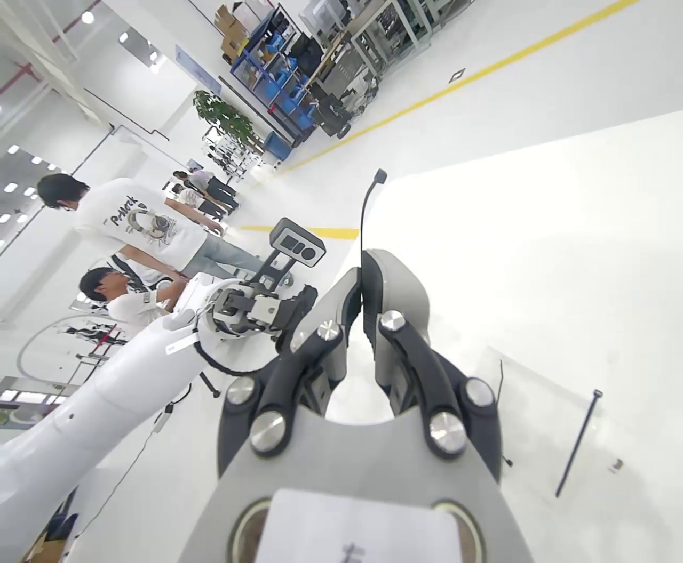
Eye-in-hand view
[request] Where along the depth axis is the spot at pixel 158,59, counting from the camera?
[reply] 4.899 meters.
[request] Tell me the depth offset from the spot at pixel 592,53 to the spot at pixel 222,207.
[reply] 4.323 meters.
[request] Could you work out the distance between the spot at pixel 631,169 and the spot at pixel 546,298?
[reply] 0.191 meters.
[request] What's the distance to the spot at pixel 624,171 from the camera position?
[reply] 0.290 meters.
